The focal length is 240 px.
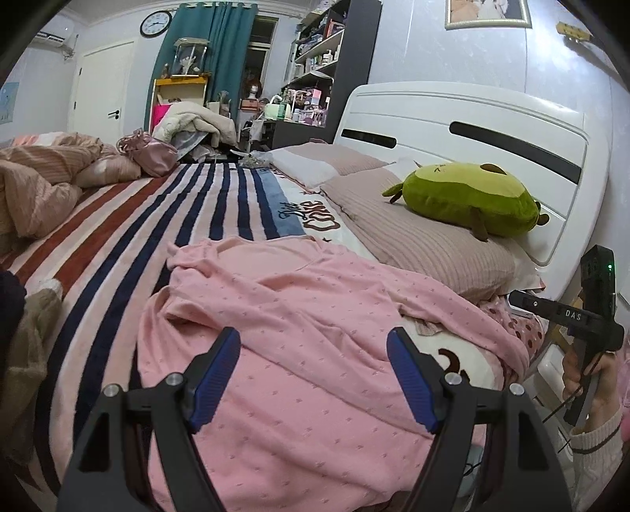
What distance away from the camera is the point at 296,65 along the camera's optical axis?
185.8cm

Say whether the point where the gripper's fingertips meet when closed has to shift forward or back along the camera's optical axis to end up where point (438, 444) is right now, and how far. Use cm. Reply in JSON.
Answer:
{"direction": "back", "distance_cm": 8.4}

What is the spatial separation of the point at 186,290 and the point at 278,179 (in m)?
0.864

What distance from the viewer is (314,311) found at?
0.333 meters

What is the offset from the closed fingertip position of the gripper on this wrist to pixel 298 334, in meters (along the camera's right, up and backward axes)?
(-0.018, -0.048, -0.154)

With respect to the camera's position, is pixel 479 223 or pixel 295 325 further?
pixel 479 223

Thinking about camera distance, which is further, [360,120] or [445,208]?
[360,120]

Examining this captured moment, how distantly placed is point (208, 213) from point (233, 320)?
0.445 meters

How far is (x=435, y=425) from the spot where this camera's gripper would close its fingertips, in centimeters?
8.4

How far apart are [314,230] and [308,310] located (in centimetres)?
30.2

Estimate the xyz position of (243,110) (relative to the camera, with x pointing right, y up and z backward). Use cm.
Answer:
(-87.0, 194.1, -244.7)

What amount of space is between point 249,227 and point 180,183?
51.7 centimetres

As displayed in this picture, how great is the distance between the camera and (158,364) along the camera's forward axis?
7.68 inches

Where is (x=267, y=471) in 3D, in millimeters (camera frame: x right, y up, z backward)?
(-37, -168, -143)

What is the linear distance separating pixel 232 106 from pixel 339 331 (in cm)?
295.9

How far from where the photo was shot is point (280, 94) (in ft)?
7.872

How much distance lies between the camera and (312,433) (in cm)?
18.8

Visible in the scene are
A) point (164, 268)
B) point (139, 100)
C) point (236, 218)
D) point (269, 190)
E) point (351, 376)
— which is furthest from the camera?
point (139, 100)

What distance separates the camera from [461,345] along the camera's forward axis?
0.307 m

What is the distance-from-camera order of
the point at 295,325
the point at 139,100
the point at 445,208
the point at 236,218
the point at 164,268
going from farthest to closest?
the point at 139,100 → the point at 236,218 → the point at 445,208 → the point at 164,268 → the point at 295,325

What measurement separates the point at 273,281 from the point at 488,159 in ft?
2.573

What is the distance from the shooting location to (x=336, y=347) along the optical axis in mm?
282

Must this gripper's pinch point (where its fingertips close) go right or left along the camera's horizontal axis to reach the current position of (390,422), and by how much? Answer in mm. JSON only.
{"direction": "right", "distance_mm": 81}

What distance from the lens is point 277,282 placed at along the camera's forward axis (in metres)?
0.367

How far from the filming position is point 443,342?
314 mm

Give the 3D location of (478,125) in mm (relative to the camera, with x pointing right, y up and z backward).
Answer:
(590, 506, -603)

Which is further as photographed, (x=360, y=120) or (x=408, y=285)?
(x=360, y=120)
